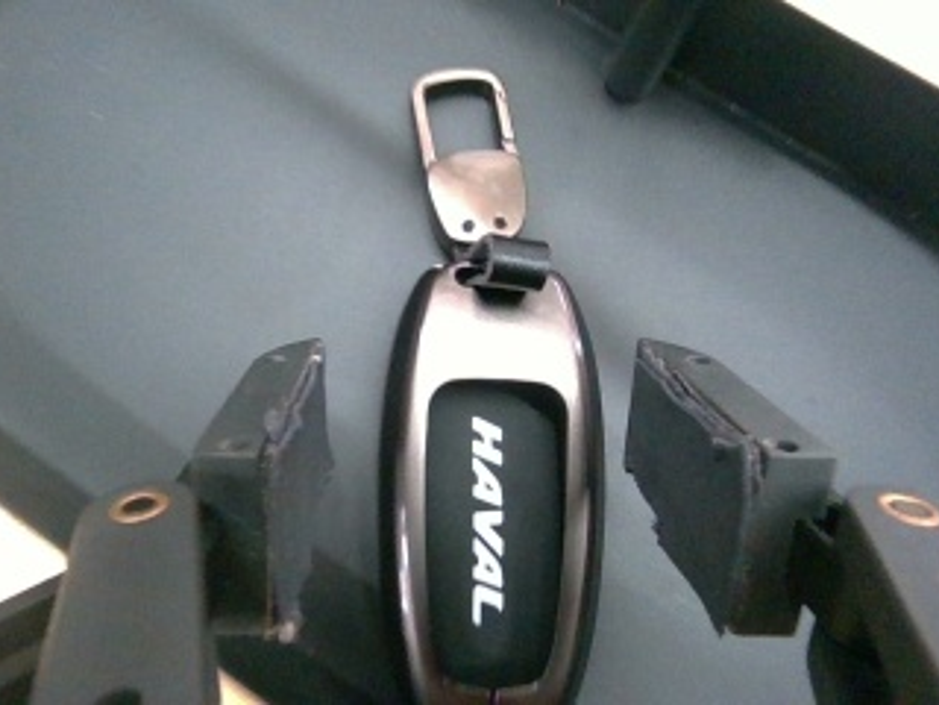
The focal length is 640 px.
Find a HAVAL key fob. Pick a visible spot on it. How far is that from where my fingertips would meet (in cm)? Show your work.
Where the fingertips would meet: at (474, 401), depth ≈ 11.2 cm
HAVAL key fob: at (491, 433), depth ≈ 9.8 cm
Ahead = object depth − fingertip depth = 9.8 − 11.2 = -1.4 cm
Right of the fingertips ≈ 0.2 cm
Down from the fingertips ≈ 0.4 cm
Total distance = √(ahead² + right² + down²) = √((-1.4)² + 0.2² + 0.4²) = 1.5 cm
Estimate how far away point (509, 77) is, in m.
0.150
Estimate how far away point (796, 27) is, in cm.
12.4
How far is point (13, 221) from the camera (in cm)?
14.0
